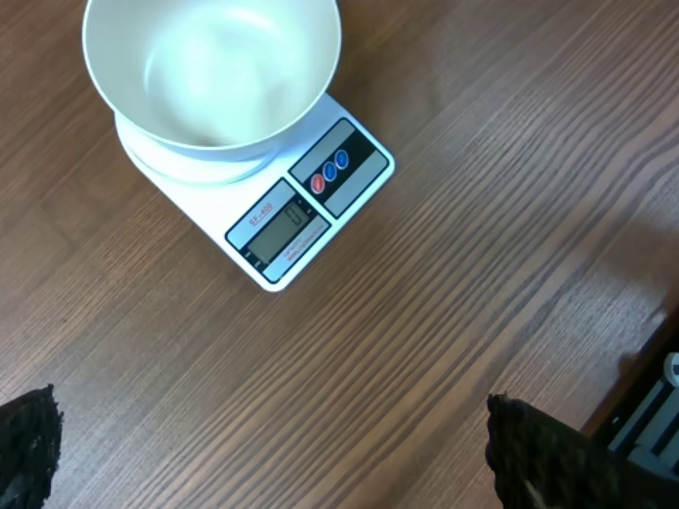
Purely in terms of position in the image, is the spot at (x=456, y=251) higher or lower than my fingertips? higher
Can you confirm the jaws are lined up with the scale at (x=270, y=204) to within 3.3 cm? no
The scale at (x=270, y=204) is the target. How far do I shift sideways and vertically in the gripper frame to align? left by 0.9 cm, down by 5.1 cm
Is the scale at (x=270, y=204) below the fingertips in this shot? no
